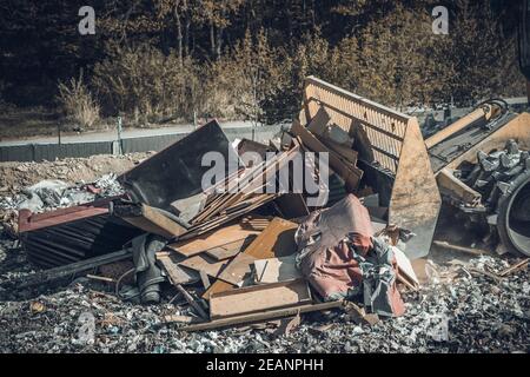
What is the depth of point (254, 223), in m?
8.04
